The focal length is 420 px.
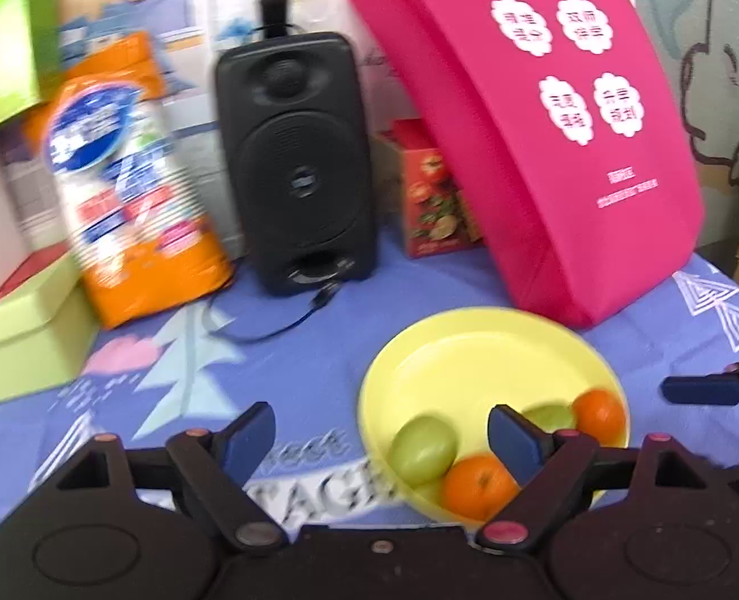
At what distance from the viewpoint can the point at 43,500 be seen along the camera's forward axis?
0.055 metres

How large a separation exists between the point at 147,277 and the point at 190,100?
0.613ft

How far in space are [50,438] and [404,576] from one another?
0.344 metres

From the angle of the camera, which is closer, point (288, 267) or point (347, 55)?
point (347, 55)

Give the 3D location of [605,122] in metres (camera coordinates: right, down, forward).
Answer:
(0.232, -0.178, 0.345)

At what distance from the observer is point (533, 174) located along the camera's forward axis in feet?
0.948

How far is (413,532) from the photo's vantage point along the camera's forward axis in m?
0.059

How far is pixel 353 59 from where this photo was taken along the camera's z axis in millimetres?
301

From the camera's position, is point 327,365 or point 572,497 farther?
point 327,365

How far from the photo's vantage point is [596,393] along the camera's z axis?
0.236 meters

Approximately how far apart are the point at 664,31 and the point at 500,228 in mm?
551

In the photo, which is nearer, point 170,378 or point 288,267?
point 170,378

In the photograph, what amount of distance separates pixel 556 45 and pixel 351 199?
0.854 ft

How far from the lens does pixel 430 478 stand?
21.6 cm

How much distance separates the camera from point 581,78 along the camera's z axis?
33.8 cm

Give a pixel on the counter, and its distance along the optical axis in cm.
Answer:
(306,332), 34.7 cm

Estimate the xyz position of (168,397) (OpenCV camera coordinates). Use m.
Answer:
(-0.157, 0.075, 0.296)

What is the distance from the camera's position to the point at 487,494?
19.8 cm
